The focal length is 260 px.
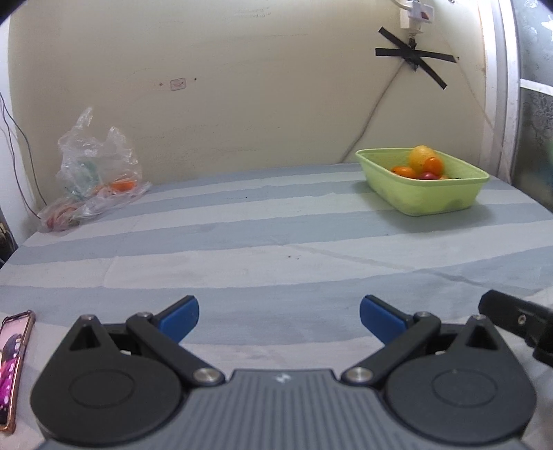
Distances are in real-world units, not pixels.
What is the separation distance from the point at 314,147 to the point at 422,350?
501 millimetres

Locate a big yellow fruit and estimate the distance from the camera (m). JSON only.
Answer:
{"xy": [421, 158], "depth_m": 0.350}

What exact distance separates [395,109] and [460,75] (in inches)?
8.67

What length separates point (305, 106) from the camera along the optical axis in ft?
1.543

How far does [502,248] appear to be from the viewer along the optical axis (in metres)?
0.220

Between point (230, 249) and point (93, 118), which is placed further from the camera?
point (93, 118)

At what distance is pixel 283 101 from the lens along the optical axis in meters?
0.462

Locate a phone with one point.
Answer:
(14, 367)

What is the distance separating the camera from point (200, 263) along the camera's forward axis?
0.853 ft

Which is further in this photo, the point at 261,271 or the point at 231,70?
the point at 231,70

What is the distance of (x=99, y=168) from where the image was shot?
44.1cm

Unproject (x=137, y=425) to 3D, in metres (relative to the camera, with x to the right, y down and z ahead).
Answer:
(-0.031, 0.040, 0.037)

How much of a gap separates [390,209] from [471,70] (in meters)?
0.508

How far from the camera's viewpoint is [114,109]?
1.402ft

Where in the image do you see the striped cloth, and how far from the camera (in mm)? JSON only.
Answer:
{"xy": [242, 263], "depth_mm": 253}

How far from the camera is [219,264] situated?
254 millimetres

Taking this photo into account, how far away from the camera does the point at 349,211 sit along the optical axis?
32.0cm

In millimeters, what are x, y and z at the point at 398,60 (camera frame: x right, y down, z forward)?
(246, -376, 410)

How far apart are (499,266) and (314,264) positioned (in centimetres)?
20.3

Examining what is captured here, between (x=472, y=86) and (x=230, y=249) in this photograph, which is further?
(x=472, y=86)
